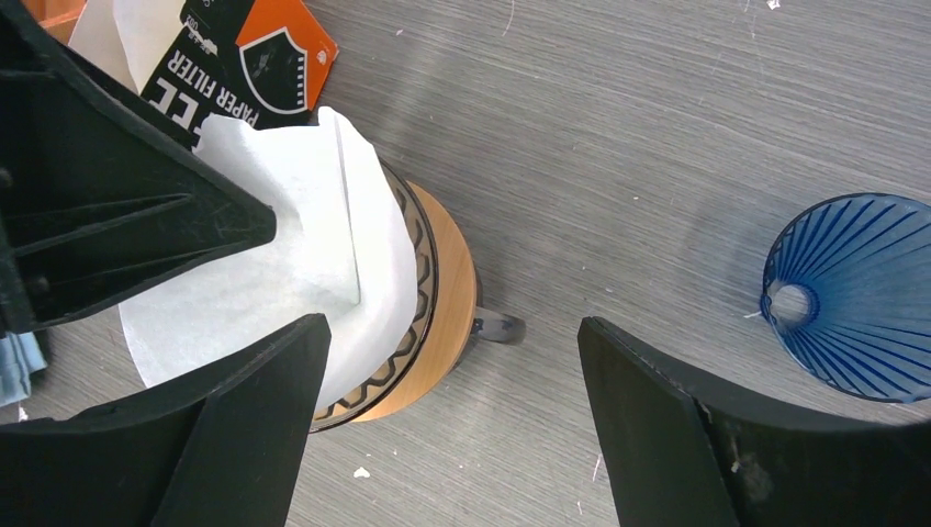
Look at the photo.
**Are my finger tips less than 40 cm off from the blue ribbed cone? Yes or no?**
yes

